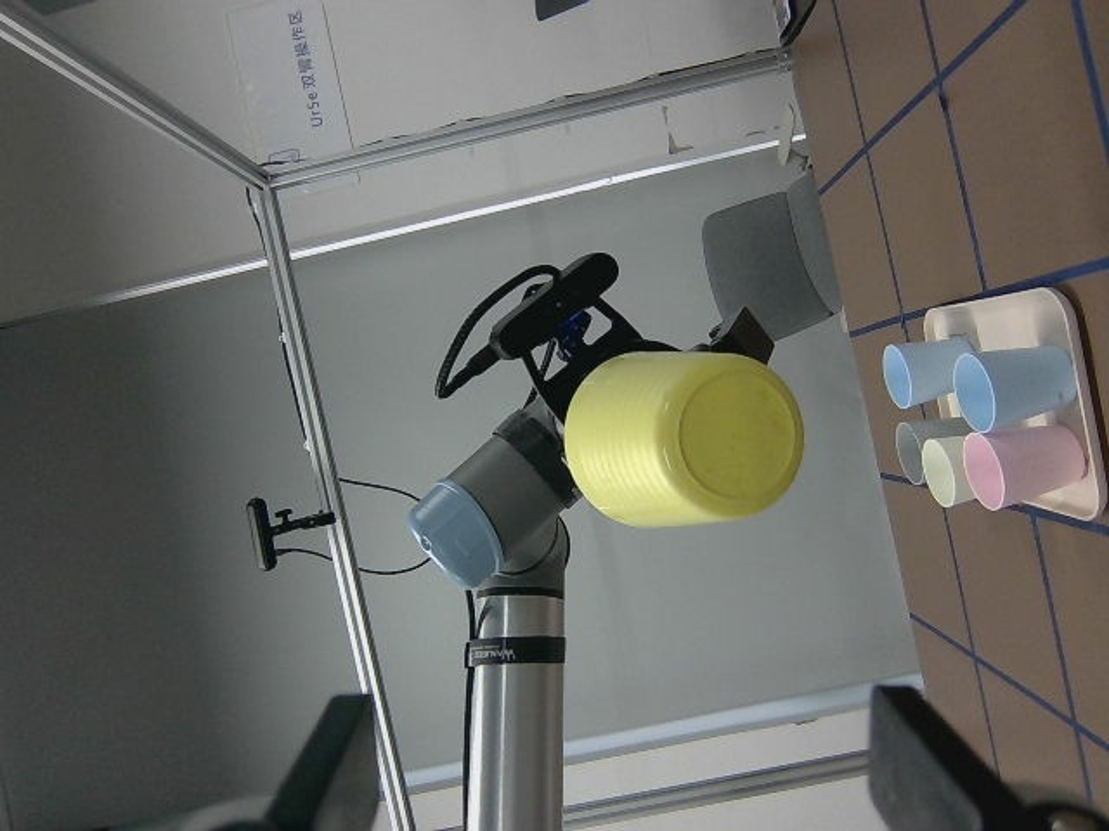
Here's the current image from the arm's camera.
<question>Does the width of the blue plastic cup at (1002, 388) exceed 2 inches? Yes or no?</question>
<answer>yes</answer>
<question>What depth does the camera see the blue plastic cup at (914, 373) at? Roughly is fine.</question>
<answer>~35 inches</answer>
